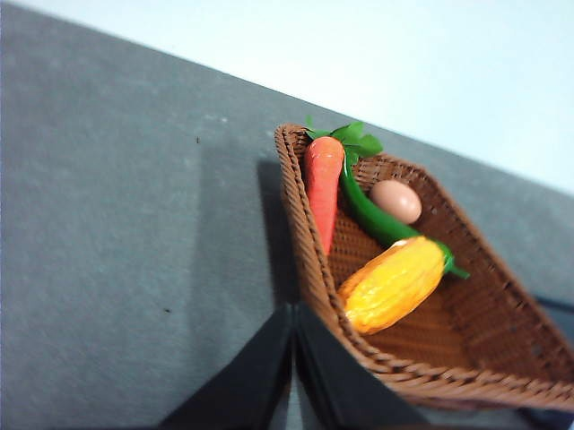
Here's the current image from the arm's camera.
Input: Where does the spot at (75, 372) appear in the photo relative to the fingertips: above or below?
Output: Below.
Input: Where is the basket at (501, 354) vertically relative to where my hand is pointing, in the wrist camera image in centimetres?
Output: 13.5 cm down.
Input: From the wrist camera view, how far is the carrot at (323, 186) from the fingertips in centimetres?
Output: 25.3 cm.
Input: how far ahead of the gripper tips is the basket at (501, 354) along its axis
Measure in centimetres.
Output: 14.7 cm.
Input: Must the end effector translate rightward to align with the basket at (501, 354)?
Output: Yes.
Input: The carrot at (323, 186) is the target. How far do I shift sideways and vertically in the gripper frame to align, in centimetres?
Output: 2.6 cm right, then 3.4 cm down.
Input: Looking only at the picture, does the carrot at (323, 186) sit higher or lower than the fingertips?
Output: Higher.
